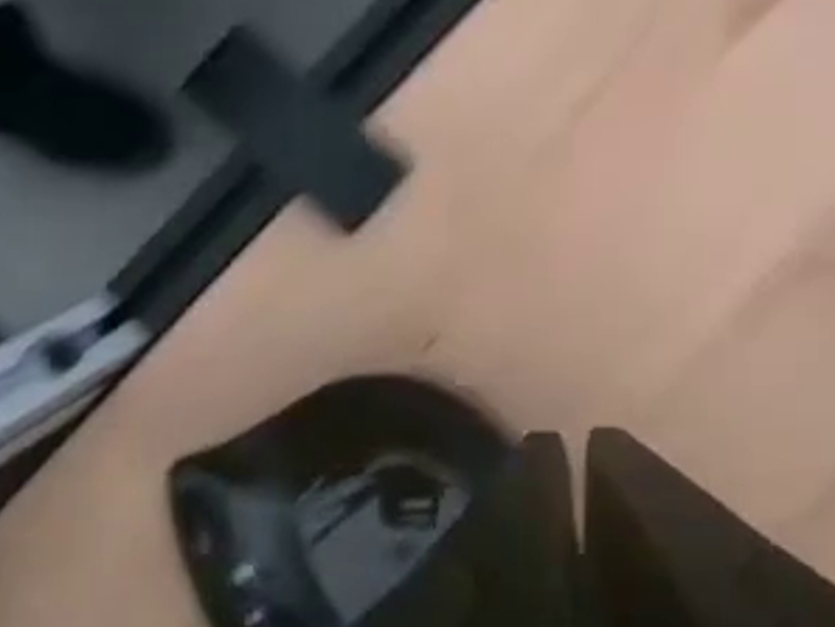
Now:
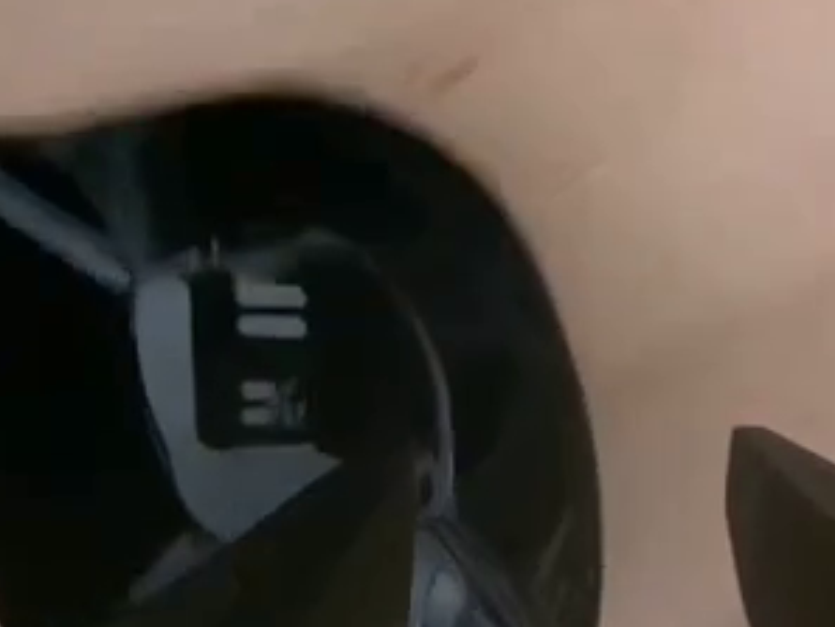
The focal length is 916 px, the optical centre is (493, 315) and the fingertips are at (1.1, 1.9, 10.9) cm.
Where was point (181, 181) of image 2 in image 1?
[297, 450]
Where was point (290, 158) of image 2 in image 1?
[355, 416]
